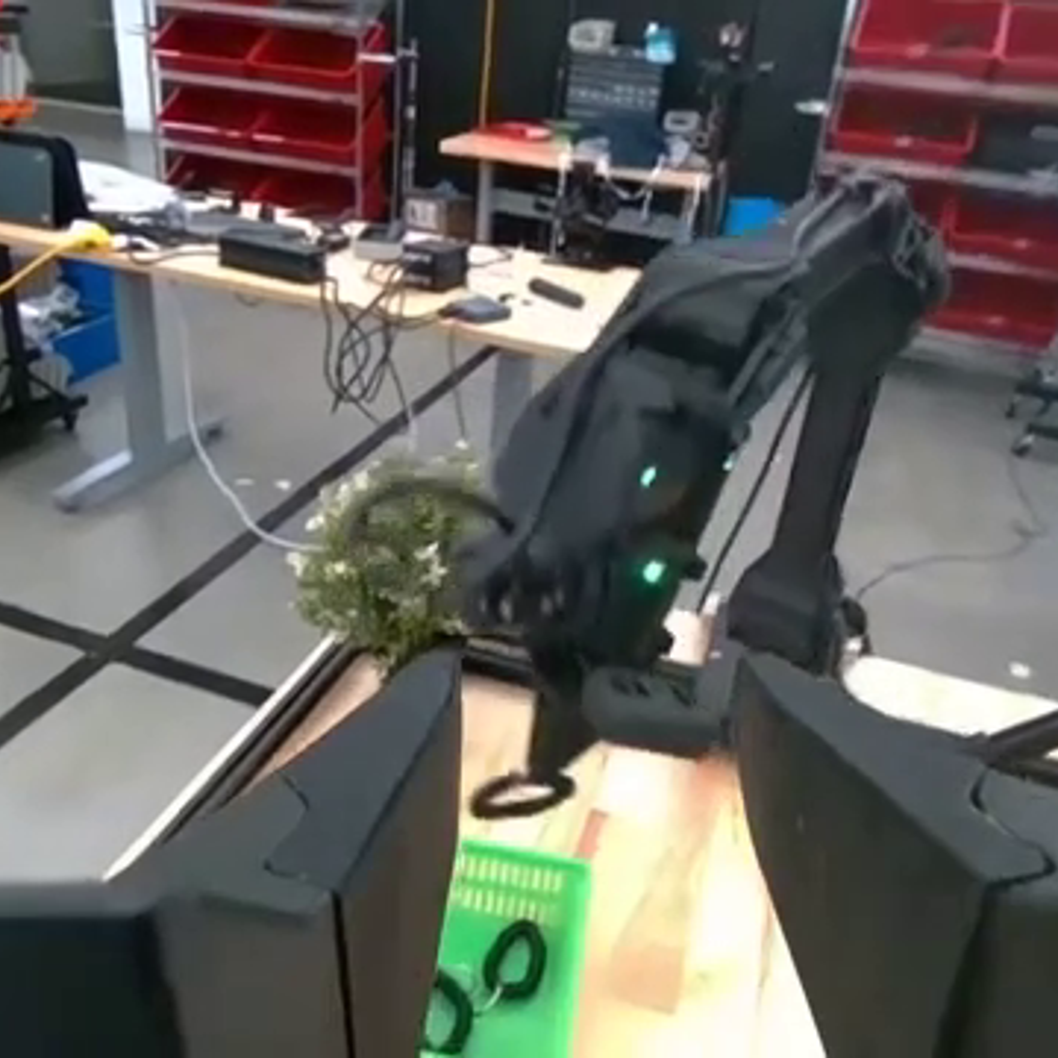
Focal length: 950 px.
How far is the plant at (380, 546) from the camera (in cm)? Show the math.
Real span ≈ 15.4 cm
Edge pixels: (373, 655), (387, 459)
Span in the image = √((387 − 373)² + (655 − 459)²) = 196 px
Distance from the camera = focal length × real span ÷ span in the image = 950 × 15.4 ÷ 196 = 74.6 cm
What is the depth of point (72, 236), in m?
2.378
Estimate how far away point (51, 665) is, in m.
2.164
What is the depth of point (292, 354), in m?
4.027
